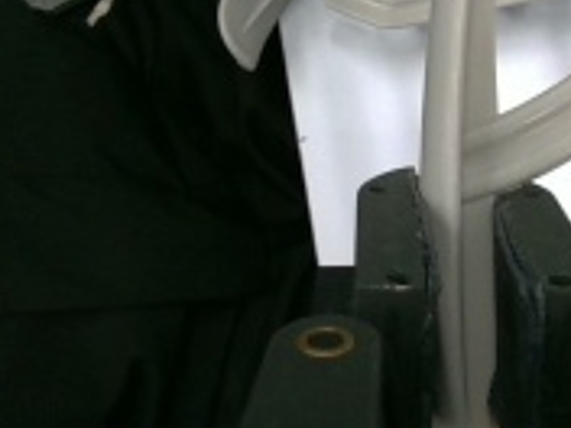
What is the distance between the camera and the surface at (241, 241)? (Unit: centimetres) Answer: Approx. 32 centimetres
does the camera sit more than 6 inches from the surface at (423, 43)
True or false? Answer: True
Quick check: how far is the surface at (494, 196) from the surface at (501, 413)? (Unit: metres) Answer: Approx. 0.03 metres
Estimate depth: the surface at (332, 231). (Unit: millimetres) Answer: Approx. 221 millimetres
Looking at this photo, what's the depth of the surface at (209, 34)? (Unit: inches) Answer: Approx. 15 inches
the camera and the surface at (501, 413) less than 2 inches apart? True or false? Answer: False
